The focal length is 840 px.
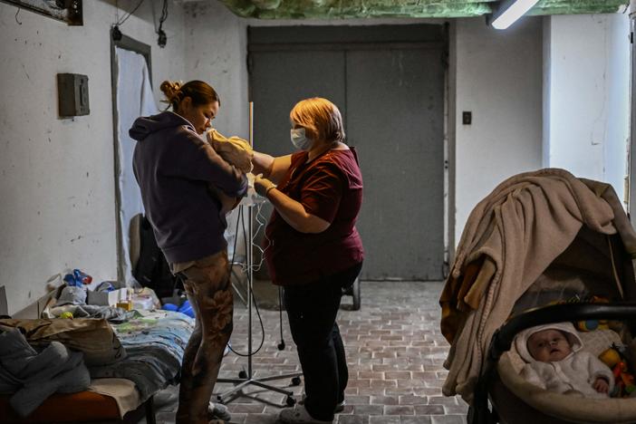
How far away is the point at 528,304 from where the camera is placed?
3.33m

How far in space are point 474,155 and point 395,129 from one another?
2.50 feet

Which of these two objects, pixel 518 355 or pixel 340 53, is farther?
pixel 340 53

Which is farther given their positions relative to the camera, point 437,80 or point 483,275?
point 437,80

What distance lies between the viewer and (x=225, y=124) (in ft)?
24.4

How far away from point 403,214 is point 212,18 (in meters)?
2.46

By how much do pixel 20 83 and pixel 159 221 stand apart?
1324 millimetres

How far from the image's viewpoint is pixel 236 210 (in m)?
7.64

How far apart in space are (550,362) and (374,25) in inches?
201

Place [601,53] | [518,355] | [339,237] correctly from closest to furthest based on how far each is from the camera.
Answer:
[518,355], [339,237], [601,53]

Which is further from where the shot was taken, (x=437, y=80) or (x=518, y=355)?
(x=437, y=80)

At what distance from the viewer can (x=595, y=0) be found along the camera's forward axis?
617 centimetres

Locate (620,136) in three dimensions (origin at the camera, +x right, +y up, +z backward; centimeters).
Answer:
(241, 60, -669)

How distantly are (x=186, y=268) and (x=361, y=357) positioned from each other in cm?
211

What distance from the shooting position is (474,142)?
7.39 meters

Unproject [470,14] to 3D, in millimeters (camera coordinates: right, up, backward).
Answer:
(1157, 1493, -6344)

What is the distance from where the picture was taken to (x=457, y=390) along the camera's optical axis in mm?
3098

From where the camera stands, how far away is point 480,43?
23.9ft

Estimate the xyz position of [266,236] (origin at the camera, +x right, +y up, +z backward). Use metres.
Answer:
(-0.23, -0.11, -3.78)

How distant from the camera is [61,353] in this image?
11.0 feet

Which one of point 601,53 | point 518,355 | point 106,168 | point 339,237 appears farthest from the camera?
point 601,53

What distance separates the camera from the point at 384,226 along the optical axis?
25.4 feet

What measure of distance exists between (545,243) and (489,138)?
4.36 metres
